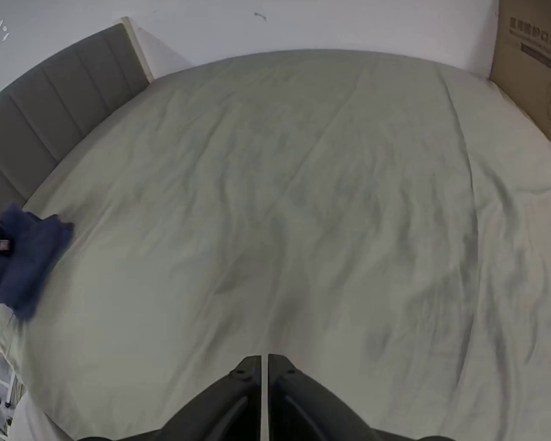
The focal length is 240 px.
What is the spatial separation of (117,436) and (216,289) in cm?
17.4

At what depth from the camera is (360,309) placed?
17.9 cm

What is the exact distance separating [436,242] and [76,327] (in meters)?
0.405

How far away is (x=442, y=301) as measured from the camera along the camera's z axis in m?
0.171

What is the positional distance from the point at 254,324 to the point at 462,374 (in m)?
0.180

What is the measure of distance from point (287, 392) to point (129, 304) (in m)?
0.218

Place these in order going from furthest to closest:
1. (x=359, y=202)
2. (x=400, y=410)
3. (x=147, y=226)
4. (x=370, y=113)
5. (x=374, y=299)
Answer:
(x=370, y=113) > (x=147, y=226) > (x=359, y=202) > (x=374, y=299) > (x=400, y=410)

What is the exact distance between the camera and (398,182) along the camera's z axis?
26.7 centimetres

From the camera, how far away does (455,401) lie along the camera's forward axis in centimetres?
11.6

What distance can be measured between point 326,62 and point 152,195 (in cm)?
63.4

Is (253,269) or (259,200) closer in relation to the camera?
(253,269)

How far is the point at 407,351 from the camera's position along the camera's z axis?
0.151 m

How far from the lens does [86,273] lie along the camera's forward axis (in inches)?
9.72

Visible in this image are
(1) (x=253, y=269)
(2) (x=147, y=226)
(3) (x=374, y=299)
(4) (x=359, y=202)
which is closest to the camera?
(3) (x=374, y=299)

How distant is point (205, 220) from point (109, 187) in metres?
0.244

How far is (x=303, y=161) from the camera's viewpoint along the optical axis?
312 millimetres

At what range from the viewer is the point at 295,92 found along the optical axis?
480mm

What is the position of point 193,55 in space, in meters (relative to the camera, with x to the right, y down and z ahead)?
(-0.347, -0.756, 0.905)

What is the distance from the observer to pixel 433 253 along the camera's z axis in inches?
7.94

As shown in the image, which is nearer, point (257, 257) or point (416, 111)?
point (257, 257)

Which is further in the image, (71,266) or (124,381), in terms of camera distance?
(71,266)

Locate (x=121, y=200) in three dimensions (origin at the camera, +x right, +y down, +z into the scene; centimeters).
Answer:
(-23.7, -3.9, 32.9)

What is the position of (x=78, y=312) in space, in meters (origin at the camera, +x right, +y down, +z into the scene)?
(-0.236, 0.101, 0.211)
